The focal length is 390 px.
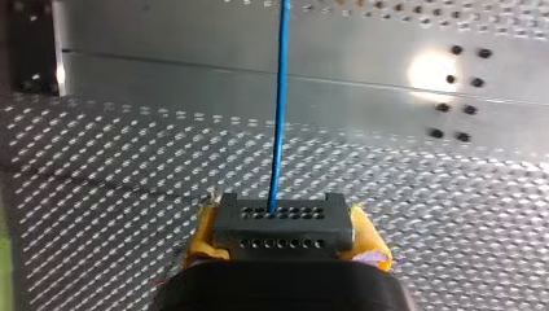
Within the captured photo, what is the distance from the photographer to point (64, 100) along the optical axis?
0.432m

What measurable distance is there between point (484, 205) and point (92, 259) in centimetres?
48.6

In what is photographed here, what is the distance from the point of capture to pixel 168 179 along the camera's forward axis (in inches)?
18.11

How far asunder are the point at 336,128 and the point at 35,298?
1.480ft

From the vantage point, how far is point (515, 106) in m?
0.426

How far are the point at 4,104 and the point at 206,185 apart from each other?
239mm

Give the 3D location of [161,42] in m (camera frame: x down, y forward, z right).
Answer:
(-0.130, 0.410, -0.121)

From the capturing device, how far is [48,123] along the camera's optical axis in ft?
1.444

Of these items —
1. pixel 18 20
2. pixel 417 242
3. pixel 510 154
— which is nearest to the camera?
pixel 18 20

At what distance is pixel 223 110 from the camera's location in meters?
0.433

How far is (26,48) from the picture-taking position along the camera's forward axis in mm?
410

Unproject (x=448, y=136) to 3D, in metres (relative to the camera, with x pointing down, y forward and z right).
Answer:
(-0.033, 0.438, 0.193)

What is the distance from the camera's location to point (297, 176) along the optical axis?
1.495 ft

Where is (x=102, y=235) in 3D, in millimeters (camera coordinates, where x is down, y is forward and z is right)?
(85, 485, -215)

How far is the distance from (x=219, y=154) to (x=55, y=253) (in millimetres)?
251

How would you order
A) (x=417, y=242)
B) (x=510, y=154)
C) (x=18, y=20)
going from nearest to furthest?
(x=18, y=20) → (x=510, y=154) → (x=417, y=242)

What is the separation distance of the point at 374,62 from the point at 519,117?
17.3cm

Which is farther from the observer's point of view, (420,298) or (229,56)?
(420,298)

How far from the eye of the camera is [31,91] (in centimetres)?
42.3

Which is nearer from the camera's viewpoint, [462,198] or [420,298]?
[462,198]

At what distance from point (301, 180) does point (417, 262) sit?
0.600ft

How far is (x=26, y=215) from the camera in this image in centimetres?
47.8

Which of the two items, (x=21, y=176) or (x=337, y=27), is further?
(x=21, y=176)
